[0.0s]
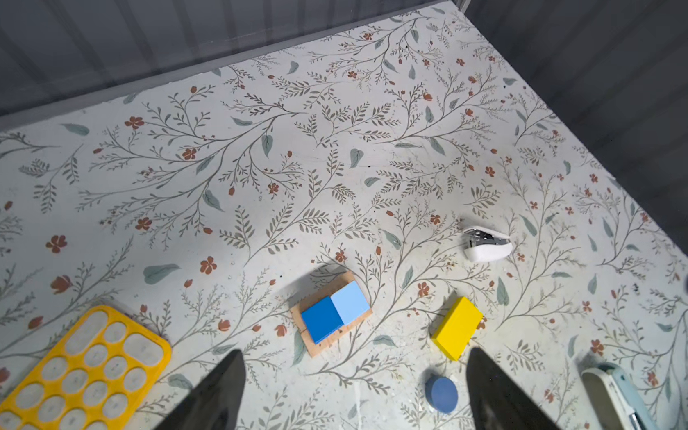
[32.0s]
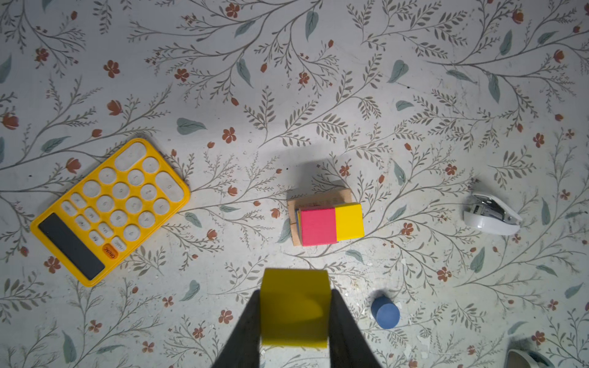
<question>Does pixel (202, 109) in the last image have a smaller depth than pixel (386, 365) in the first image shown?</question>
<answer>Yes</answer>
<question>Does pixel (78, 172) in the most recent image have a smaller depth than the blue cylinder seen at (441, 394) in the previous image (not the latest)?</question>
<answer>Yes</answer>
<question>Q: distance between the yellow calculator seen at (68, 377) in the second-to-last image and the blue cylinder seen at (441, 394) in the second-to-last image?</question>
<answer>0.332 metres</answer>
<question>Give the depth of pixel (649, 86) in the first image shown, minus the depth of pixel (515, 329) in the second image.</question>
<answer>0.122 metres</answer>
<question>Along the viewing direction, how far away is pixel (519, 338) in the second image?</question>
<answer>0.279 metres</answer>
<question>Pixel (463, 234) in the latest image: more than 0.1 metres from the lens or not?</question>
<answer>Yes</answer>
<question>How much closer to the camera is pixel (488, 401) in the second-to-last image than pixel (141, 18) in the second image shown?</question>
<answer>0.151 metres</answer>
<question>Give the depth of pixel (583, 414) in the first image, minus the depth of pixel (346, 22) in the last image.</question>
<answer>0.062 metres</answer>
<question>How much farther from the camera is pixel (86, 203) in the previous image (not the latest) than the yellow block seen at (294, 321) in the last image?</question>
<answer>0.218 metres</answer>
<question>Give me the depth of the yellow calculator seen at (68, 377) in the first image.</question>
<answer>0.243 metres</answer>
